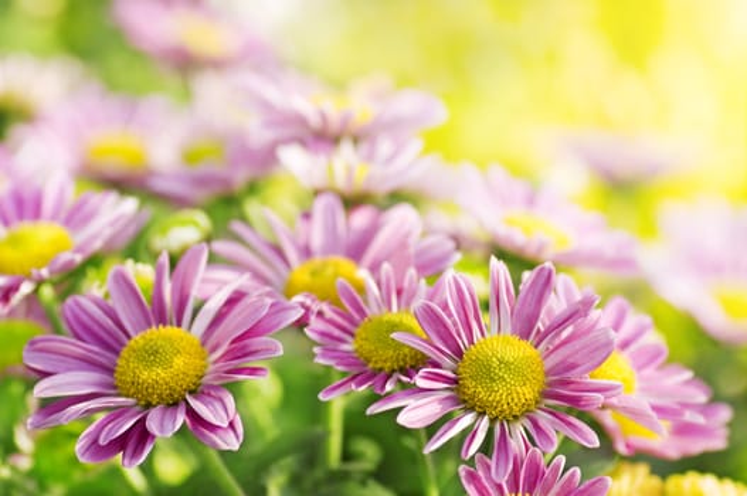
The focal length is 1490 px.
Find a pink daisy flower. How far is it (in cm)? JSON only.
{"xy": [155, 362], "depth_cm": 26.7}
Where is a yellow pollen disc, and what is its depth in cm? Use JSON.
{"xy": [501, 377], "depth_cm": 25.5}
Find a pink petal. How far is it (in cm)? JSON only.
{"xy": [187, 284], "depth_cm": 28.0}
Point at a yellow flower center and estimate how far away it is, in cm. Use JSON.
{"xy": [160, 366], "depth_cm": 26.6}
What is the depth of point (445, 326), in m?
0.26
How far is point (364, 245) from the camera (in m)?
0.31
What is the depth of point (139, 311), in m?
0.28
